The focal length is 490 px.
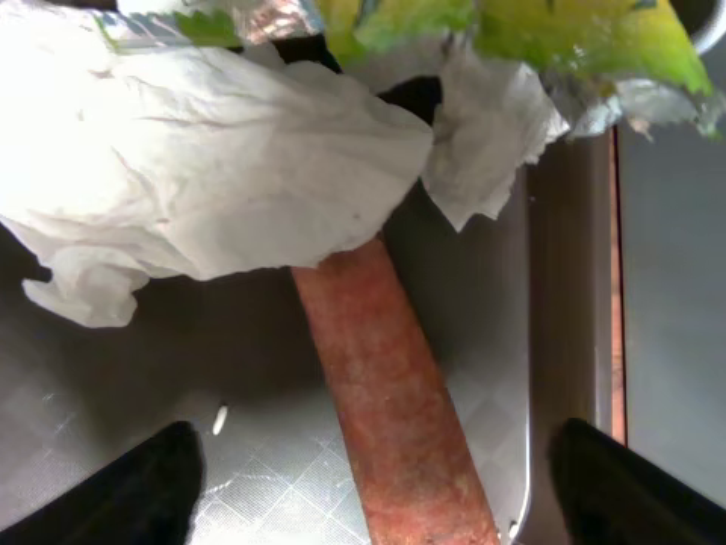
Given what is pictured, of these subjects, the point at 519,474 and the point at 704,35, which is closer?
the point at 704,35

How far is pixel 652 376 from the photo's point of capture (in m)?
0.129

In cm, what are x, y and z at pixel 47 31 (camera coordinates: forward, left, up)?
(7.3, 4.7, 3.6)

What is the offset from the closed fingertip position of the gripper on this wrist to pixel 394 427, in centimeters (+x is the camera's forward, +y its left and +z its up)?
(0.4, -0.5, 0.3)

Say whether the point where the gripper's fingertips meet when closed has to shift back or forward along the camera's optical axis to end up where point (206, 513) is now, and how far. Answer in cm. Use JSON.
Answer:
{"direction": "forward", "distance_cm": 2.1}

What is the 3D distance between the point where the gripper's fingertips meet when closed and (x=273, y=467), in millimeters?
35

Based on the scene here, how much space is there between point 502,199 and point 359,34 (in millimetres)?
59

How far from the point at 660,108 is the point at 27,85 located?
89 millimetres

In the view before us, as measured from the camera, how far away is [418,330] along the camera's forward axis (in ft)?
0.350

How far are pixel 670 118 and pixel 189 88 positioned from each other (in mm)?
68

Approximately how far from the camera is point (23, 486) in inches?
4.27

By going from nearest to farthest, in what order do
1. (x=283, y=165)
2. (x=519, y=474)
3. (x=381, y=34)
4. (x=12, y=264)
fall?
(x=381, y=34)
(x=283, y=165)
(x=12, y=264)
(x=519, y=474)

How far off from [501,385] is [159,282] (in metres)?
0.089

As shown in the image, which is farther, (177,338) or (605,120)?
(177,338)

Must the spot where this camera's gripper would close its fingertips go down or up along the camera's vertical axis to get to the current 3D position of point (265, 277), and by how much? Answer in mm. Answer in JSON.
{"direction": "up", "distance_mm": 33}

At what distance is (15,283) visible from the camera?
10.7 centimetres

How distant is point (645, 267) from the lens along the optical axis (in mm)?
129

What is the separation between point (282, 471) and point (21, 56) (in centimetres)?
9.8

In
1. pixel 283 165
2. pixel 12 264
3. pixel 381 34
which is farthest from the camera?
pixel 12 264

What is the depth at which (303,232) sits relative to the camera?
0.289 feet

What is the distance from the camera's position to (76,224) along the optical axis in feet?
0.280

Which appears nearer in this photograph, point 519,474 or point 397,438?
point 397,438

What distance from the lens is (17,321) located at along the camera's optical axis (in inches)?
4.21

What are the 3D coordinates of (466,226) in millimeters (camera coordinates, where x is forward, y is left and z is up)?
(126, -27, 12)

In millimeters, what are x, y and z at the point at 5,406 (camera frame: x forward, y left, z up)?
(107, 78, -29)

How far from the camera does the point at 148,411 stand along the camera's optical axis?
0.370 feet

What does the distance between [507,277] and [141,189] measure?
8.9 cm
